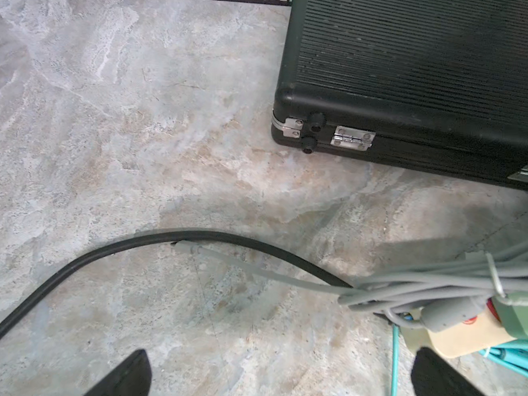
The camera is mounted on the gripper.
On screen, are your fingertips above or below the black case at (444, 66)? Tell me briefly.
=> In the shot, the fingertips are below the black case at (444, 66).
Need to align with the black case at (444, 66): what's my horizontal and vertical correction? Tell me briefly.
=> I'd say 5.5 inches right and 3.2 inches up.
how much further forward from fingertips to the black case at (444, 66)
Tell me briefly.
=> Something like 7.6 inches.
